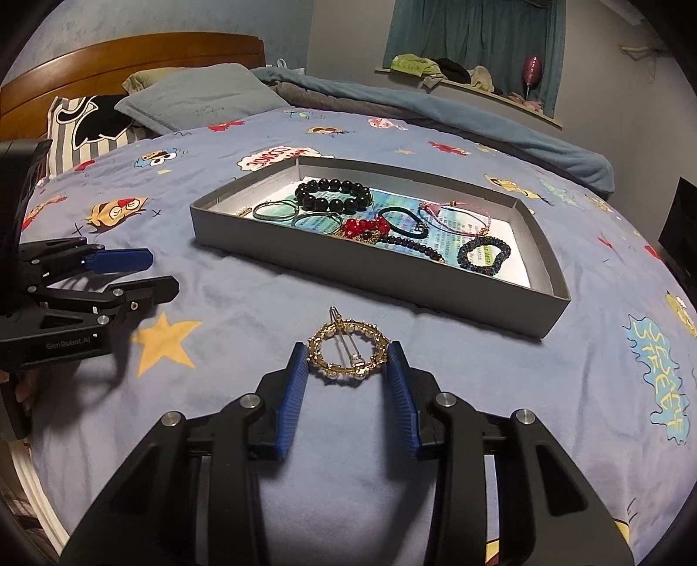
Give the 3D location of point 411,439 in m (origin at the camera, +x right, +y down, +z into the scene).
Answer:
(0.019, 0.045, 0.067)

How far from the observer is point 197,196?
28.7 cm

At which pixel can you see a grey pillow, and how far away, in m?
(196, 98), 0.654 m

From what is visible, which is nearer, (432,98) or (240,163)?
(240,163)

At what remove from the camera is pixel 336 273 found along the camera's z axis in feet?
0.56

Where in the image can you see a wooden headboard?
[130,56]

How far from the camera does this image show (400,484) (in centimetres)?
8.2

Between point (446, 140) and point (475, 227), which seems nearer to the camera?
point (475, 227)

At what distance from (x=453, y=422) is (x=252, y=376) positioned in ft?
0.31

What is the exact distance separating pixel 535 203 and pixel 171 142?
0.81 m

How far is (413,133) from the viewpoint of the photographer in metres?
0.74

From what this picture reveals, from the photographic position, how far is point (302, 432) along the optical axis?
99mm

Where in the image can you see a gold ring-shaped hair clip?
(347, 371)

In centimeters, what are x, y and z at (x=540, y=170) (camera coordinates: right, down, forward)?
(71.2, -42.0, 72.0)

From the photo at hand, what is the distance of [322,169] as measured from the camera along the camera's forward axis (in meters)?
0.33

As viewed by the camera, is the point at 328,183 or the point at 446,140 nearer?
the point at 328,183

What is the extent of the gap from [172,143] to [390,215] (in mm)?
586

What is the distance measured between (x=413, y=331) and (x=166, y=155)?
0.58 meters

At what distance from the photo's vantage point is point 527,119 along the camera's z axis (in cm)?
147.0

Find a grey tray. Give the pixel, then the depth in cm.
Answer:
(348,278), 17.1 cm

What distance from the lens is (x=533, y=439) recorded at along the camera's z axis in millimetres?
52
